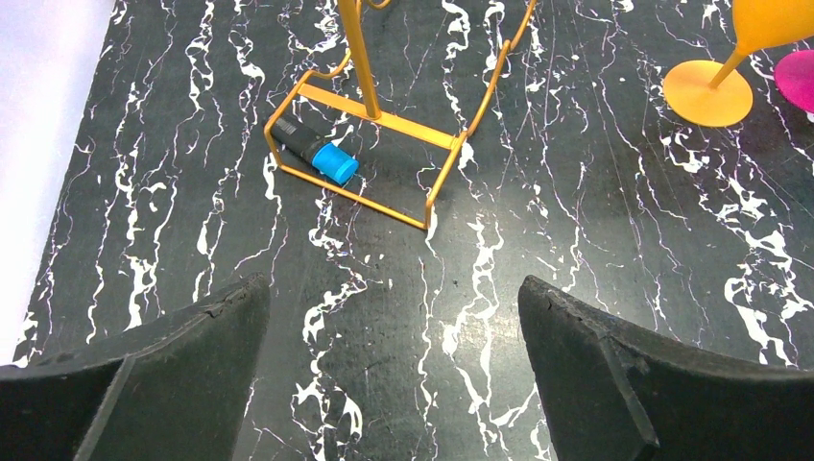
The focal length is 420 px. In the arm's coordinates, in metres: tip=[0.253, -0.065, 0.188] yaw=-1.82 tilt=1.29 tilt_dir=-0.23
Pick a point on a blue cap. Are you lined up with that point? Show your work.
Blue cap: at (337, 165)
Spot straight below the gripper: (413, 352)
Offset right in the picture ≈ -0.062 m
Offset up in the picture ≈ 0.154 m
Picture right, in the arm's axes = (cos(yaw), sin(yaw)) = (cos(-1.82), sin(-1.82)) = (-0.247, -0.969)
Picture up, in the arm's axes = (-sin(yaw), cos(yaw)) = (0.969, -0.247)
Move = offset right * picture right + offset up * picture up = -0.062 * (-0.247, -0.969) + 0.154 * (0.969, -0.247) = (0.165, 0.022) m
Target = tip + move = (0.253, -0.065) + (0.165, 0.022) = (0.418, -0.043) m
Distance to move = sqrt(0.165^2 + 0.022^2) = 0.166 m
Lined up (within 0.02 m)? 0.166 >= 0.02, so no
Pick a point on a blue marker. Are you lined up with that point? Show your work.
Blue marker: at (312, 148)
Spot straight below the gripper: (413, 352)
Offset right in the picture ≈ -0.085 m
Offset up in the picture ≈ 0.172 m
Picture right, in the arm's axes = (cos(yaw), sin(yaw)) = (cos(-1.82), sin(-1.82)) = (-0.247, -0.969)
Picture up, in the arm's axes = (-sin(yaw), cos(yaw)) = (0.969, -0.247)
Move = offset right * picture right + offset up * picture up = -0.085 * (-0.247, -0.969) + 0.172 * (0.969, -0.247) = (0.188, 0.040) m
Target = tip + move = (0.253, -0.065) + (0.188, 0.040) = (0.441, -0.025) m
Distance to move = sqrt(0.188^2 + 0.040^2) = 0.192 m
Lined up (within 0.02 m)? 0.192 >= 0.02, so no
